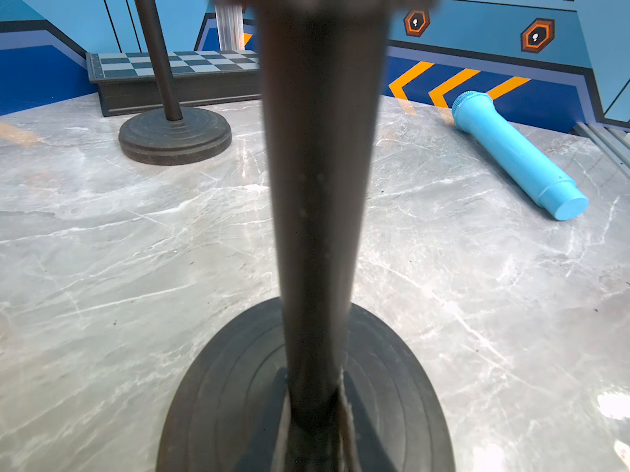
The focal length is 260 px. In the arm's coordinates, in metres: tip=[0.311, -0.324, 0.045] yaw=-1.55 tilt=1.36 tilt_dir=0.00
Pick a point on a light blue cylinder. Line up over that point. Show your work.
Light blue cylinder: pixel (536, 174)
Spot straight below the gripper: (315, 380)
Offset right in the image ≈ 0.217 m
Offset up in the image ≈ 0.187 m
Image right, in the arm's axes = (cos(yaw), sin(yaw)) = (cos(-1.55), sin(-1.55)) = (0.021, -1.000)
Image up, in the arm's axes = (-sin(yaw), cos(yaw)) = (1.000, 0.021)
Move = offset right × image right + offset up × image up = 0.217 × (0.021, -1.000) + 0.187 × (1.000, 0.021) = (0.192, -0.213) m
New position = tip + move = (0.311, -0.324) + (0.192, -0.213) = (0.503, -0.537) m
Distance to move = √(0.192² + (-0.213)²) = 0.287 m
Lined up before moving (within 0.02 m)? 0.287 ≥ 0.02, so no
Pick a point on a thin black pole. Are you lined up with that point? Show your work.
Thin black pole: pixel (151, 33)
Spot straight below the gripper: (315, 380)
Offset right in the image ≈ -0.153 m
Offset up in the image ≈ 0.250 m
Image right, in the arm's axes = (cos(yaw), sin(yaw)) = (cos(-1.55), sin(-1.55)) = (0.021, -1.000)
Image up, in the arm's axes = (-sin(yaw), cos(yaw)) = (1.000, 0.021)
Move = offset right × image right + offset up × image up = -0.153 × (0.021, -1.000) + 0.250 × (1.000, 0.021) = (0.247, 0.158) m
New position = tip + move = (0.311, -0.324) + (0.247, 0.158) = (0.558, -0.166) m
Distance to move = √(0.247² + 0.158²) = 0.293 m
Lined up (within 0.02 m)? 0.293 ≥ 0.02, so no
